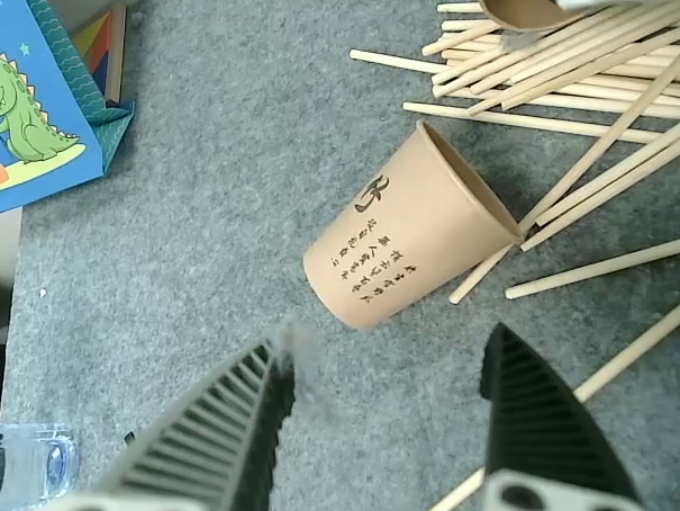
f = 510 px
- Distance of the point at x=577, y=122 from the lens?
- 25.9cm.
- Report the point-to-point distance between the dinosaur picture book at pixel x=27, y=88 and the point at x=223, y=438.
- 41.8cm.
- Depth of the dinosaur picture book at pixel x=27, y=88 from the viewer?
- 40.1cm.
- From the camera's point of view, is the point at x=398, y=376 more than 54cm away? Write 1 for yes and 0 for no.
- 0
- Depth order question: does the point at x=381, y=186 come after the point at x=124, y=163 going away from the camera? Write 1 for yes and 0 for no.
- 0
- closer to camera: the point at x=451, y=86 or the point at x=250, y=47?
- The point at x=451, y=86.
- If you measured straight from the point at x=124, y=163 to the point at x=250, y=47 with a ruler, what would you get?
- 14.8cm.
- Checking: how far is the point at x=223, y=438 from my camera right now?
- 9.1cm.
